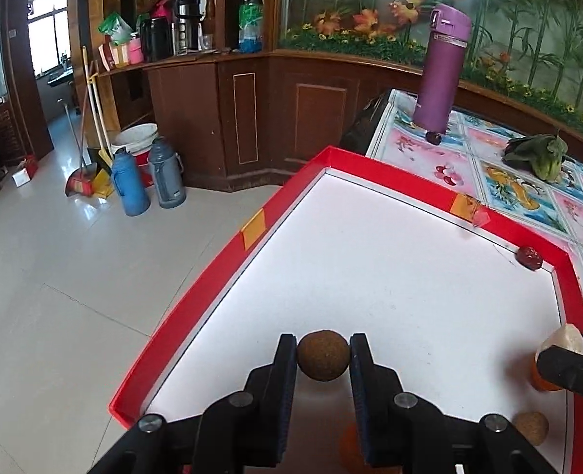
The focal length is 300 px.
Estimate depth: the leafy green vegetable @ (540, 155). Answer in cm.
Answer: 33.4
Any idea how far the small dark fruit @ (434, 136) is from the red-rimmed tray @ (207, 283)? Answer in cm.
Answer: 38.7
Is the spot at pixel (149, 330) set back farther from the camera than the round brown fruit @ (322, 354)? Write 1 for yes and 0 for no.
Answer: 1
How far away does the purple bottle @ (440, 69) sit from the point where this was shot? Answer in cm.
Answer: 37.0
Based on this photo, what's the distance between the leafy green vegetable @ (540, 155) and the purple bottle @ (440, 69)? Answer in cm.
Answer: 20.7
How far is the spot at pixel (253, 239) from the round brown fruit @ (322, 354)? Answer in cm.
Answer: 10.1
what depth is the small dark fruit @ (434, 136) at
Answer in cm.
Answer: 39.0
